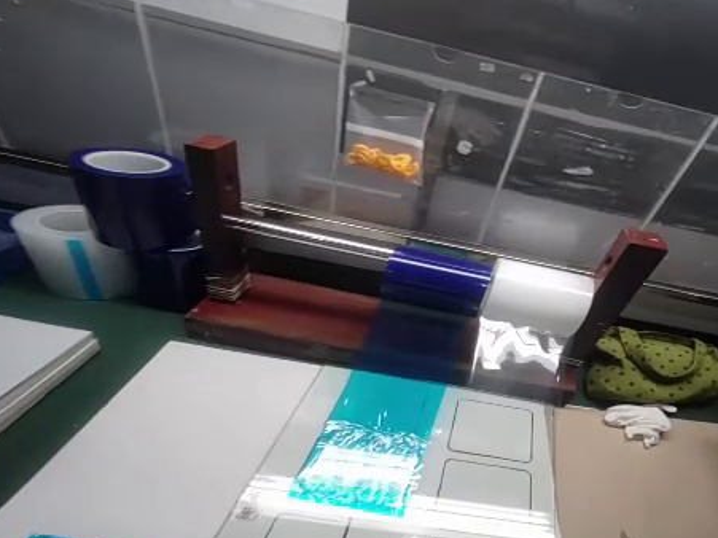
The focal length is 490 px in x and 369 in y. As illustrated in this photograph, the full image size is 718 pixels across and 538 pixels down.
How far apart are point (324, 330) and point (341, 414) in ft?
0.539

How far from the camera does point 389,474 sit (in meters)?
0.540

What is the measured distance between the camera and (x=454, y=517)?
48.6 cm

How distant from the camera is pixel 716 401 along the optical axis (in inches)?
29.86

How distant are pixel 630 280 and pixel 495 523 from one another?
421 millimetres

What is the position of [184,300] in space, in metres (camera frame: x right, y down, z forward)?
(-0.252, 0.068, 0.821)

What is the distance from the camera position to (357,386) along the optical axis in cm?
63.4

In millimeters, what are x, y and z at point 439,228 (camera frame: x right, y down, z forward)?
(119, -79, 749)

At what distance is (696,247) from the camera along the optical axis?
2.198 feet

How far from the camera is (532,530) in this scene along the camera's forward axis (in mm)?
474

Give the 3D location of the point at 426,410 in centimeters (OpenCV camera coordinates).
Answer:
(8.2, 24.1, 61.2)

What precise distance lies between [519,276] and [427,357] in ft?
0.641

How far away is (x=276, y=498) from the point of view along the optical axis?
519mm

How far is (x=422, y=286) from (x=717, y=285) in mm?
480

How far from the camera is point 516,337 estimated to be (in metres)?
0.627

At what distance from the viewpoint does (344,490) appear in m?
0.524
